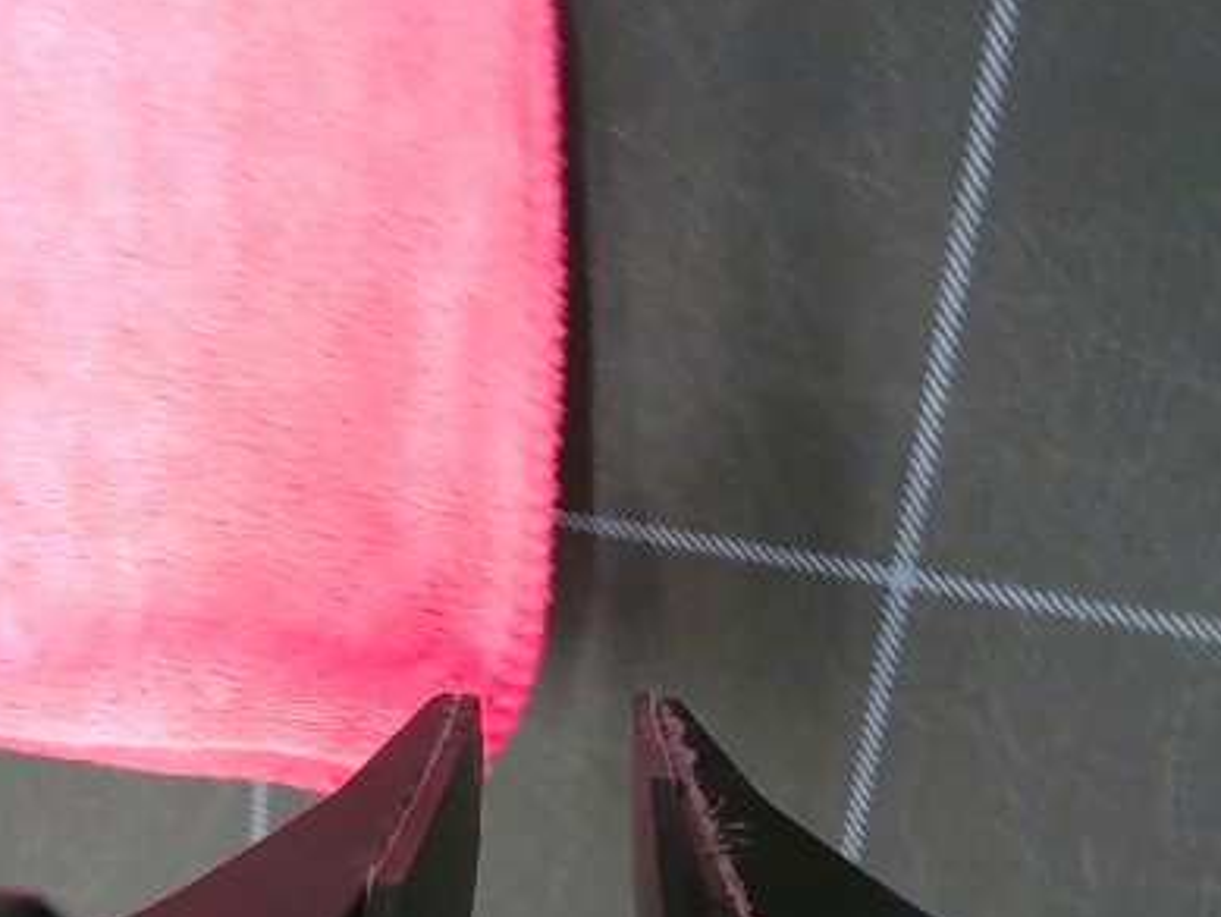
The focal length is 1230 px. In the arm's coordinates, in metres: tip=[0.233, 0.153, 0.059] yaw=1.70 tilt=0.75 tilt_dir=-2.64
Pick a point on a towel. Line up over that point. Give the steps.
Towel: at (61, 205)
Spot straight below the gripper: (656, 642)
Offset right in the image: about -0.101 m
Offset up in the image: about 0.070 m
Image right, in the arm's axes = (cos(yaw), sin(yaw)) = (cos(1.70), sin(1.70)) = (-0.129, 0.992)
Image up, in the arm's axes = (-sin(yaw), cos(yaw)) = (-0.992, -0.129)
Move = offset right * image right + offset up * image up = -0.101 * (-0.129, 0.992) + 0.070 * (-0.992, -0.129) = (-0.056, -0.109) m
Target = tip + move = (0.233, 0.153) + (-0.056, -0.109) = (0.177, 0.044) m
Length of the move = sqrt((-0.056)^2 + (-0.109)^2) = 0.123 m
Lined up before the move (within 0.02 m)? 0.123 >= 0.02, so no
